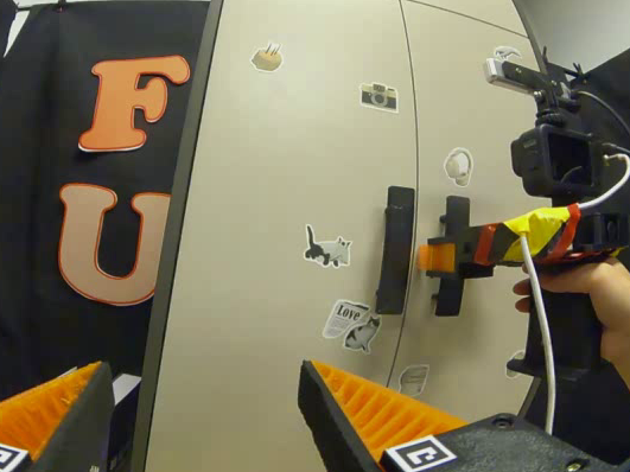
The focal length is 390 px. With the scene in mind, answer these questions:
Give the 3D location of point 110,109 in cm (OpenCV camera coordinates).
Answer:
(-52.7, -37.5, 83.8)

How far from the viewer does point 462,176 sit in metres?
0.459

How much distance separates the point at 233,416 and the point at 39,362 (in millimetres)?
812

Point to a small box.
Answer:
(110,448)

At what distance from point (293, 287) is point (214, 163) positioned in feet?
0.573

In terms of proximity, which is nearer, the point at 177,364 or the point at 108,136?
the point at 177,364

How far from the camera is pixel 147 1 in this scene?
0.895 metres

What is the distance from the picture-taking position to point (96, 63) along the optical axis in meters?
0.832

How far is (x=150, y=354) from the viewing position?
36.5 centimetres

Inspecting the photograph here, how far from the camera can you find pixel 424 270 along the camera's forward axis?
430mm

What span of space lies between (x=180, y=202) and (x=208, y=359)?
197 mm

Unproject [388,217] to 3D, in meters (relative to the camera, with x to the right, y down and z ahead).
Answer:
(0.079, -0.020, 0.398)

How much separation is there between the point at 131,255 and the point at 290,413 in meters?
0.647

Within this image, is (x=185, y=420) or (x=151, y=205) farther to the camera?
(x=151, y=205)

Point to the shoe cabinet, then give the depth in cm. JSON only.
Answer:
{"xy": [282, 413], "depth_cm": 39.4}

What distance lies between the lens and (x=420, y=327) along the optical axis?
433 millimetres

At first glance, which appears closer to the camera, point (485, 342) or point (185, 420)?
point (185, 420)

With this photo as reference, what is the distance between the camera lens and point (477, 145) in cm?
47.0

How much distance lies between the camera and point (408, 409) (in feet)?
0.360
